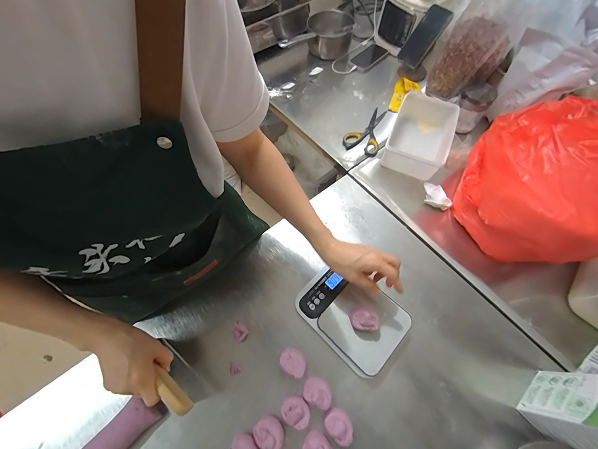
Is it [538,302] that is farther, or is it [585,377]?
[538,302]

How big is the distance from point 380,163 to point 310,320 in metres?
0.448

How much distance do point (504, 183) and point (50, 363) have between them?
1785 millimetres

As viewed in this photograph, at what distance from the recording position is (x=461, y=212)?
59.6 centimetres

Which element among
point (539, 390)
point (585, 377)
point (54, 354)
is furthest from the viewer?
point (54, 354)

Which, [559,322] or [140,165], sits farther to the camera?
[559,322]

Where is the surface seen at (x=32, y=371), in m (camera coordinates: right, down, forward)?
(-1.160, 0.639, 1.111)

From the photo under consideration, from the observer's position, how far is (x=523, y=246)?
19.46 inches

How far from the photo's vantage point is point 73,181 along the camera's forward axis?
0.202 m

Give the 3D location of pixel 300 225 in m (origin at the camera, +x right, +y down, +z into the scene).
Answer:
(0.003, 0.002, 0.436)

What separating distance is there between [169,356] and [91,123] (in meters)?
0.365

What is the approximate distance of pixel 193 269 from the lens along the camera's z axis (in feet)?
1.413

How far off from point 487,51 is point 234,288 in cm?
83.2

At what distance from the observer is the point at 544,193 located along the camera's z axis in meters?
0.447

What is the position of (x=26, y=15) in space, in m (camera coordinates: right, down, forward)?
(-0.151, -0.115, 0.141)

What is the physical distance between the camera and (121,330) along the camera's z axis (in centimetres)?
36.7

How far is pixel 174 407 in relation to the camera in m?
0.359

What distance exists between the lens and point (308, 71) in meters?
0.878

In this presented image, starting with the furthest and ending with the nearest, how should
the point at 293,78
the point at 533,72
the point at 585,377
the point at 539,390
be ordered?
1. the point at 293,78
2. the point at 533,72
3. the point at 539,390
4. the point at 585,377

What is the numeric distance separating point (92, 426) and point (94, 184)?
0.478 metres

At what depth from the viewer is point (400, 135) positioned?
74.3 cm

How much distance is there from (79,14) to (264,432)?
53.7 cm

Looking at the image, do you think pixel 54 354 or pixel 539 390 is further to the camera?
pixel 54 354
